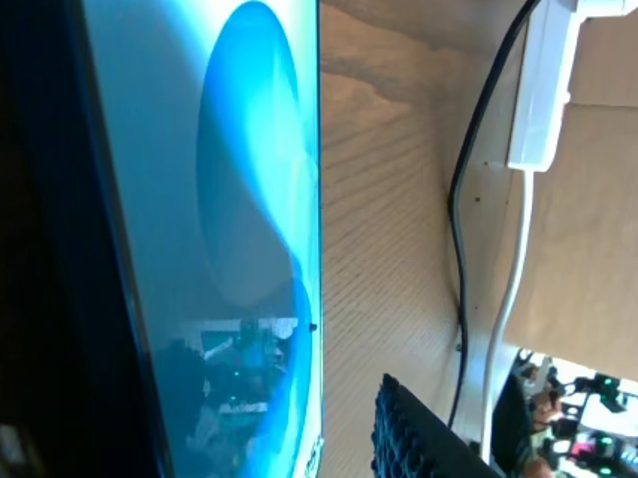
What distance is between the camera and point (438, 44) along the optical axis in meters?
0.189

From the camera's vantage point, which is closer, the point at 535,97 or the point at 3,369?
the point at 3,369

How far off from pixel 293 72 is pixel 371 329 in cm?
11.9

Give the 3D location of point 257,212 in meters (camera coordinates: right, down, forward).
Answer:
(-0.011, -0.005, 0.089)

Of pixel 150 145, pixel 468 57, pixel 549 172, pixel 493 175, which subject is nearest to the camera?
pixel 150 145

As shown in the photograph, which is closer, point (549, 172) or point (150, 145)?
point (150, 145)

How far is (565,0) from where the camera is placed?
12.03 inches

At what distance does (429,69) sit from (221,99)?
13.3 centimetres

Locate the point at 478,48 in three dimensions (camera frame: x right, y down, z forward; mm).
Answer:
(78, -93, 244)

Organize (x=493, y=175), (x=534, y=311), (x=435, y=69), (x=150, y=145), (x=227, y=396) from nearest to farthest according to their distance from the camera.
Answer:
(x=150, y=145), (x=227, y=396), (x=435, y=69), (x=493, y=175), (x=534, y=311)

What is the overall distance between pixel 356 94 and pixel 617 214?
73.6 centimetres

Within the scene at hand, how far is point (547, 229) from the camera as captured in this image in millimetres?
797

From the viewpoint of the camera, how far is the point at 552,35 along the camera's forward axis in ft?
1.042

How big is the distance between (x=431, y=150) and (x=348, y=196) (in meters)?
0.077

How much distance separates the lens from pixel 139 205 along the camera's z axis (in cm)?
6.1

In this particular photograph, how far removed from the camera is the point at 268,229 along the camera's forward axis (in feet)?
0.307

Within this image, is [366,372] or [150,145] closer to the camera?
[150,145]

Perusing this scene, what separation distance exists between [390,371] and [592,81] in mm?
659

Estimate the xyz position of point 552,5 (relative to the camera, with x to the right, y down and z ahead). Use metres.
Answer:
(0.144, -0.145, 0.311)

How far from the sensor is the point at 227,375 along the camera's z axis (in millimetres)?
86

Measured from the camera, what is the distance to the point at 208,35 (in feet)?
0.227

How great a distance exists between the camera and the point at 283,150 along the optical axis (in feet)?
0.311

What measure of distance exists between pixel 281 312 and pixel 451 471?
0.049 m
